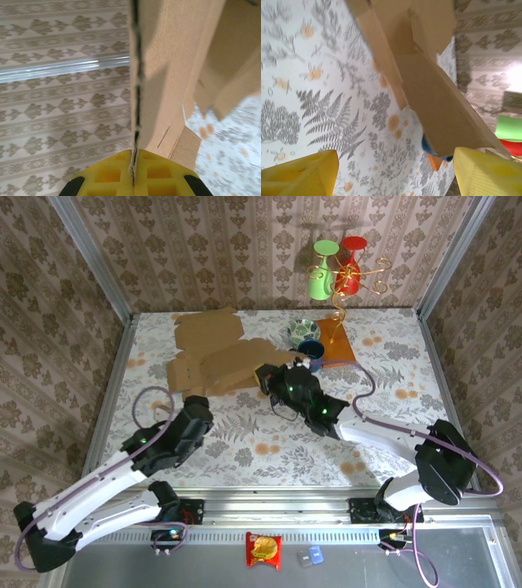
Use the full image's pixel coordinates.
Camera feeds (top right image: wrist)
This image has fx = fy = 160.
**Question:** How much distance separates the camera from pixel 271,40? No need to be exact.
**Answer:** Its depth is about 19 centimetres.

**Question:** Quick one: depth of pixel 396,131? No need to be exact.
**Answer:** The camera is 40 centimetres from pixel 396,131.

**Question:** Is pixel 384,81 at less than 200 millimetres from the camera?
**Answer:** No

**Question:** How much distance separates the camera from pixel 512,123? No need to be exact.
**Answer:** Approximately 50 centimetres.

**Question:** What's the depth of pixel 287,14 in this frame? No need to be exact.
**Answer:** I'd say 19 centimetres.

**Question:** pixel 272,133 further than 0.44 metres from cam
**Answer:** No

